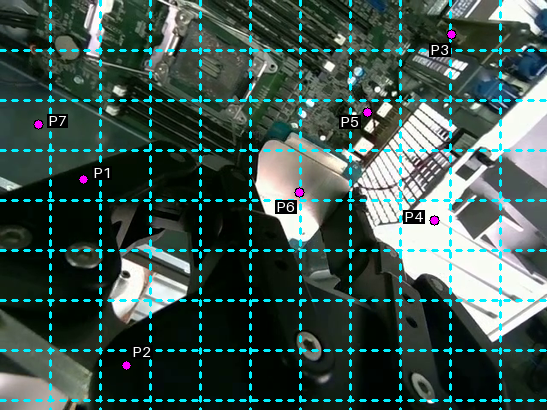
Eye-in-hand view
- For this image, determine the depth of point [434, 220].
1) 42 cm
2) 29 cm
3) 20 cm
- 3
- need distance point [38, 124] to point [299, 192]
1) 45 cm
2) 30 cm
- 2
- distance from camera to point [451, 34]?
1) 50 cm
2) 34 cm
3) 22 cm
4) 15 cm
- 3
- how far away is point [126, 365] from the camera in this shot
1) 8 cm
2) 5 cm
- 2
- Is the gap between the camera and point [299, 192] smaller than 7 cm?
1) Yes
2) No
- 2
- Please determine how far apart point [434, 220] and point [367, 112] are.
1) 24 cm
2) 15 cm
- 2
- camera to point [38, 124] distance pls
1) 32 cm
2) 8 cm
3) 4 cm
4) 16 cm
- 1
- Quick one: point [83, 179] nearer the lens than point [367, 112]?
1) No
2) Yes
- 2
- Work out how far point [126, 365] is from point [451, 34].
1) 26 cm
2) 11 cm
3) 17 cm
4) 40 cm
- 1
